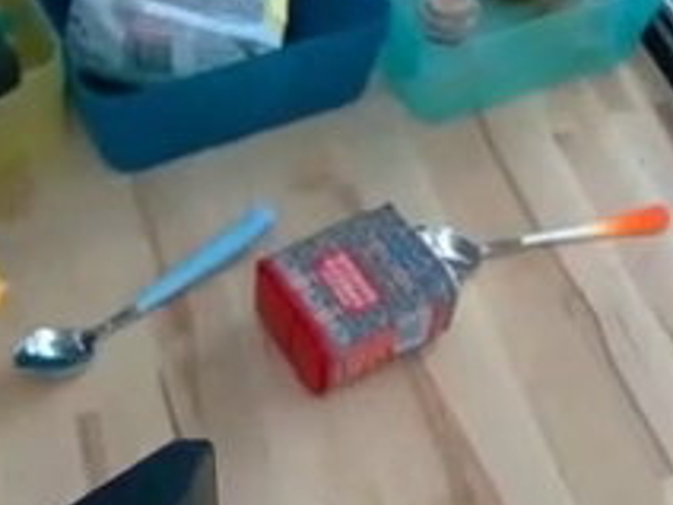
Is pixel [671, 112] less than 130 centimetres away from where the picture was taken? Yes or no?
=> yes
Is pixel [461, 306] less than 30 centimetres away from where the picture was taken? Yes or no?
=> no
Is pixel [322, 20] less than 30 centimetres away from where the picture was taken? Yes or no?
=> no
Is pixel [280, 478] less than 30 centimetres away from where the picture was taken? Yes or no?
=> no
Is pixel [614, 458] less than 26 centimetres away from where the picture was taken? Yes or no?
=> no
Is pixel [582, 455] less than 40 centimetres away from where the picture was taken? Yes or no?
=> no
